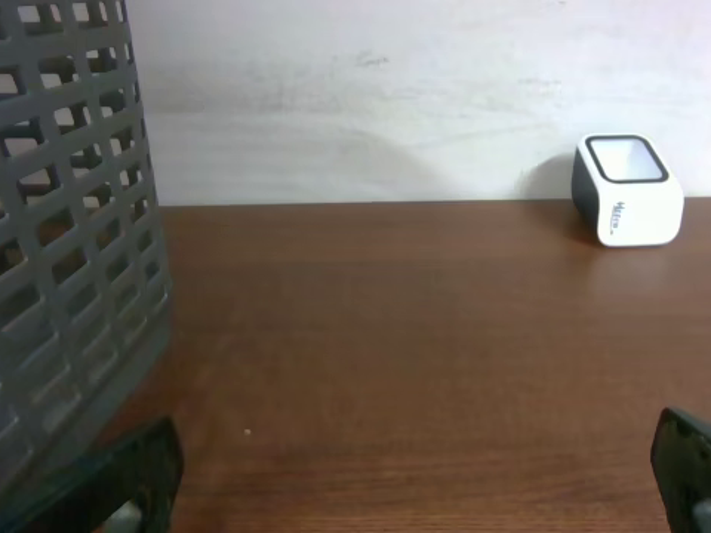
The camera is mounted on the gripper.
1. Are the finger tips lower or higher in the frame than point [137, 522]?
Higher
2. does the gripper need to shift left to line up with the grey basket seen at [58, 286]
Yes
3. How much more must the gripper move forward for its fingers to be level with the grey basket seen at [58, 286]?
Roughly 15cm
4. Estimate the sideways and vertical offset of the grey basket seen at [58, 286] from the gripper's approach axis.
Left: 19cm / down: 5cm
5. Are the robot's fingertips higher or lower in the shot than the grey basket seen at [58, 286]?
Lower
